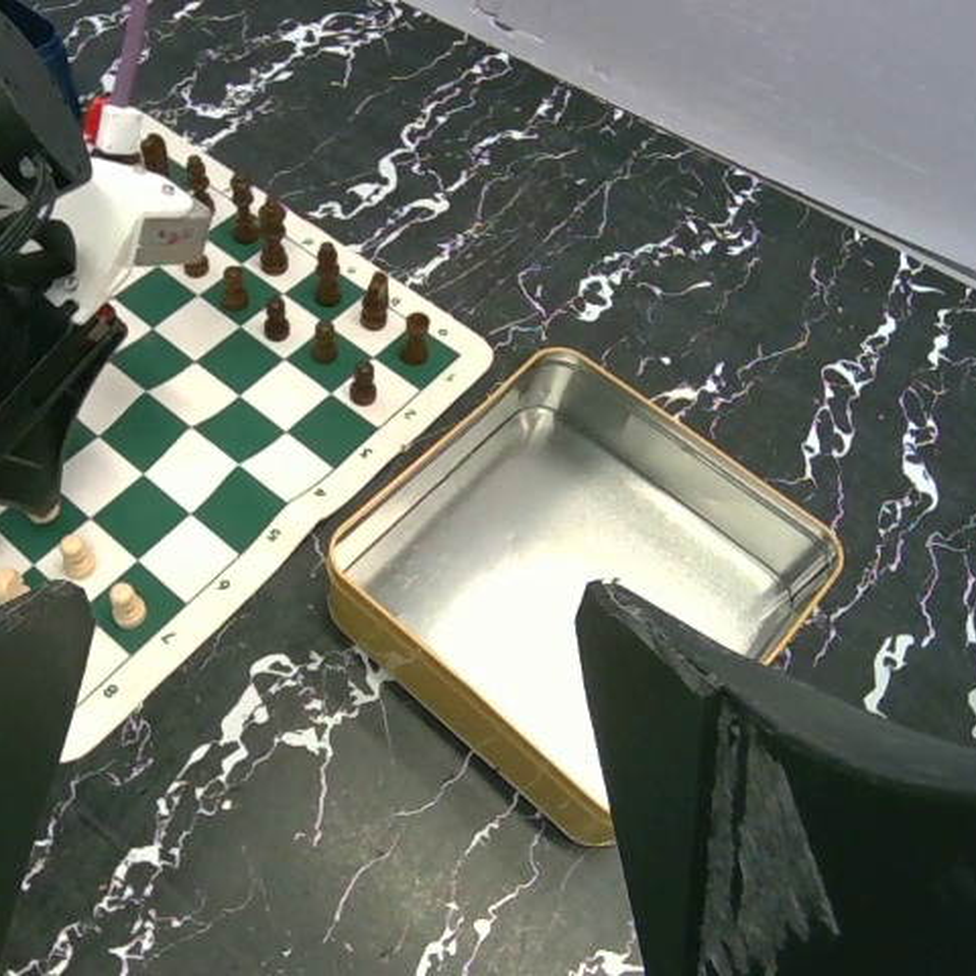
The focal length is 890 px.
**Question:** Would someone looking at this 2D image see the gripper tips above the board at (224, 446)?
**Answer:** no

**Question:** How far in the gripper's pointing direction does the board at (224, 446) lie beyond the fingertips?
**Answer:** approximately 25.4 cm

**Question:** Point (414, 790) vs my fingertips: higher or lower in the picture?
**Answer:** lower

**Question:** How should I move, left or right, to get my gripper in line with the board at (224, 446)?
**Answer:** left

